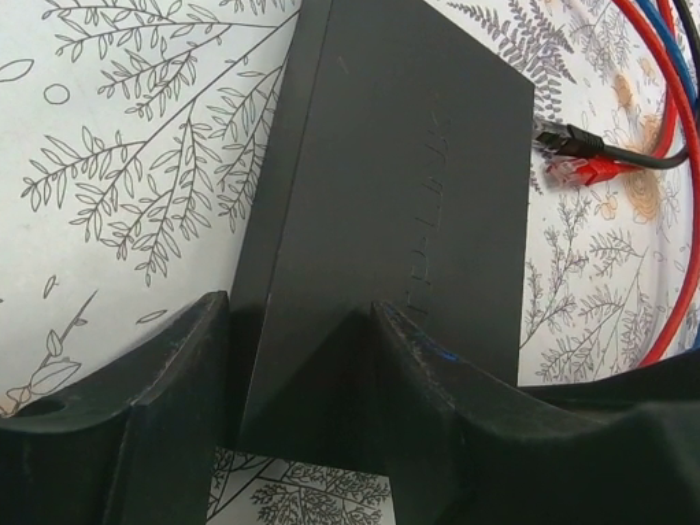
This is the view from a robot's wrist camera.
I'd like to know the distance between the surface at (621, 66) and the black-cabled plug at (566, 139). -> 0.115 metres
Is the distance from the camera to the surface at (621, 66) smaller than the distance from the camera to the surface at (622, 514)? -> no
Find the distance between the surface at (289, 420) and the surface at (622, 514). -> 0.102 metres
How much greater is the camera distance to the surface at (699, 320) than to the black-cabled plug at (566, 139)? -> 0.082 metres
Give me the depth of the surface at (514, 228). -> 0.199 metres
